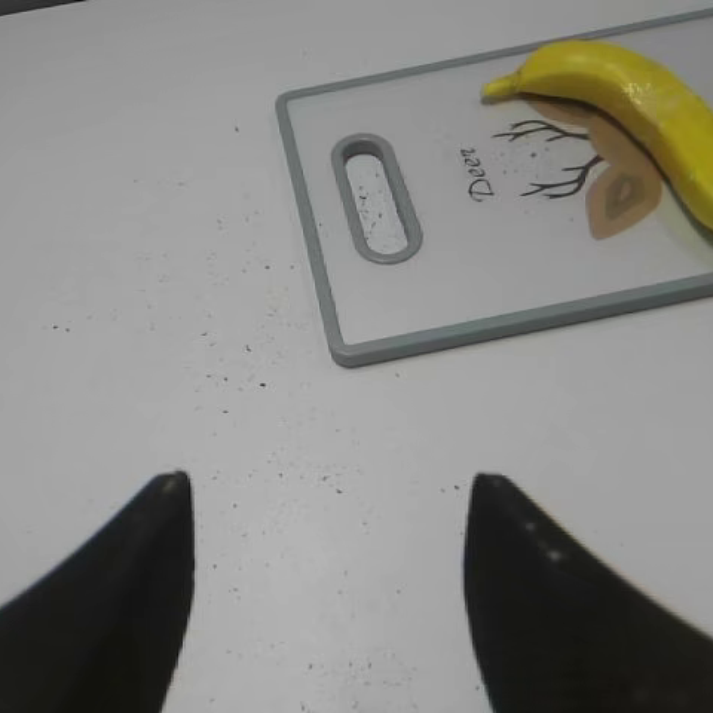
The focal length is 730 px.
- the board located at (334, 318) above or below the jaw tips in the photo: Above.
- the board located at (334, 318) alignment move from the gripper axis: Right 0.6 centimetres / down 5.9 centimetres.
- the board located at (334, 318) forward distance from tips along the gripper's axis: 27.8 centimetres.
